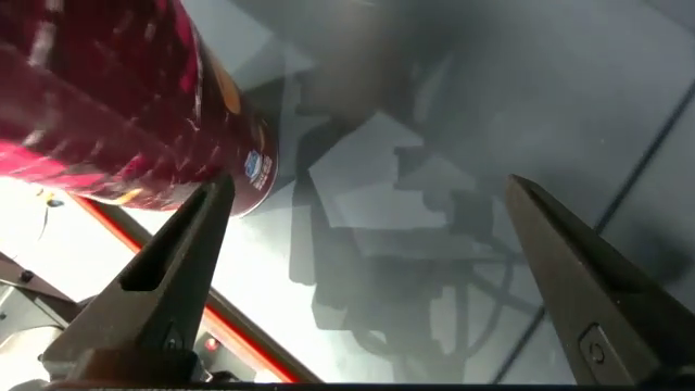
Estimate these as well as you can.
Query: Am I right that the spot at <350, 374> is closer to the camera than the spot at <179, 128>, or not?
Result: no
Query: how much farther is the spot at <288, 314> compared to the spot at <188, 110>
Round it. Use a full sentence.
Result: The depth of the spot at <288, 314> exceeds that of the spot at <188, 110> by 4 in.
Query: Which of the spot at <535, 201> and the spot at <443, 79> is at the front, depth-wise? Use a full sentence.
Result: Of the two, the spot at <535, 201> and the spot at <443, 79>, the one nearest the camera is the spot at <535, 201>.
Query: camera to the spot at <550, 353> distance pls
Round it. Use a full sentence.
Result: The photo places the spot at <550, 353> at a depth of 8 in.
